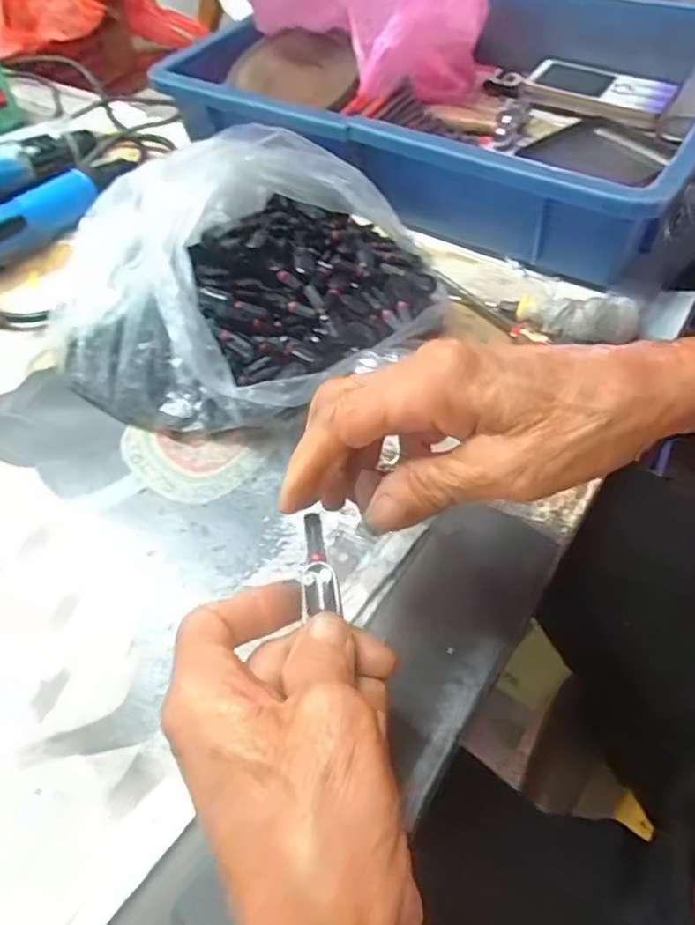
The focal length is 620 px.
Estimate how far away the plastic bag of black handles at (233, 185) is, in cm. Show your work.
Endpoints: (74, 251), (419, 251)
Physical size: about 21.7 cm
Size in the image = 419 - 74 = 345 px
Distance from the camera = focal length * physical size / size in the image = 620 * 21.7 / 345 = 39.0 cm
